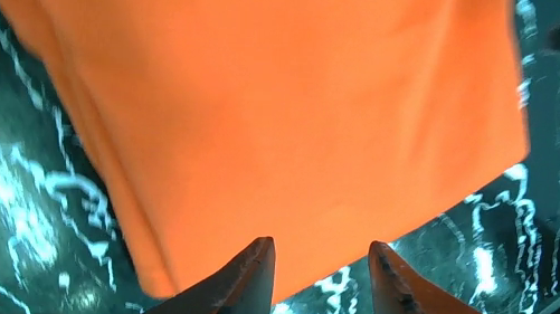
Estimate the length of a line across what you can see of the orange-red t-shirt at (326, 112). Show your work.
Physical size ≈ 24.5 cm
Edges: (67, 112), (522, 112)
Apparent size = 522 − 67 = 455 px
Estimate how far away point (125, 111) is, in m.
0.17
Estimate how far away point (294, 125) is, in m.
0.20
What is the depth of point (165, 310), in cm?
8.5
